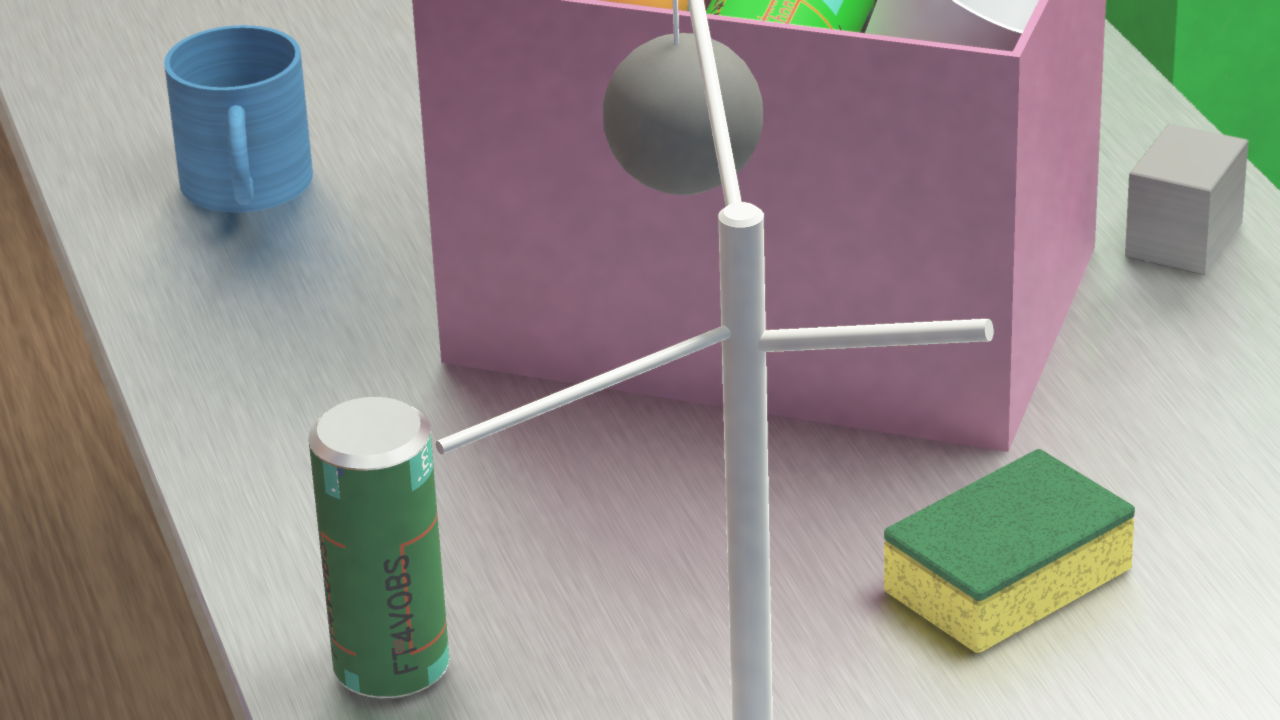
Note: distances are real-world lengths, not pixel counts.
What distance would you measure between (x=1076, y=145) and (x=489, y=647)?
415 millimetres

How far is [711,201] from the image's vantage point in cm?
166.3

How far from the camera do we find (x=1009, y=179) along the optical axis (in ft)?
5.258

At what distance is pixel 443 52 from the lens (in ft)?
5.470

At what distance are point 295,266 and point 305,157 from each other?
0.289 ft

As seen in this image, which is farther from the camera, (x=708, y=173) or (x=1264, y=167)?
(x=1264, y=167)

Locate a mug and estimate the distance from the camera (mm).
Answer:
(239, 118), 1856 mm

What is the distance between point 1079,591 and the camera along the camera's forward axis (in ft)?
5.189

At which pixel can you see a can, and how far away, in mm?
[380, 546], 1490 mm

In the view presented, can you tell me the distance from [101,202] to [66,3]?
251 mm

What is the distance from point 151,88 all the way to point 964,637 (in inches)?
27.85

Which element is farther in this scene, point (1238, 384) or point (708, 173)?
point (1238, 384)

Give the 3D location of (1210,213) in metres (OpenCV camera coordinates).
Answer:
(0.299, -0.077, 1.797)

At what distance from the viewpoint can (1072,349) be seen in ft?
5.778

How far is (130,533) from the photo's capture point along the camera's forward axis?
2750 mm

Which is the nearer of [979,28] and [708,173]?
[708,173]

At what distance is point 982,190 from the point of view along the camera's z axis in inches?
63.41

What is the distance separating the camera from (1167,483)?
1.660 m

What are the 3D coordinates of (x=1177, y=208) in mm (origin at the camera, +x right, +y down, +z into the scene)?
(283, -80, 1802)
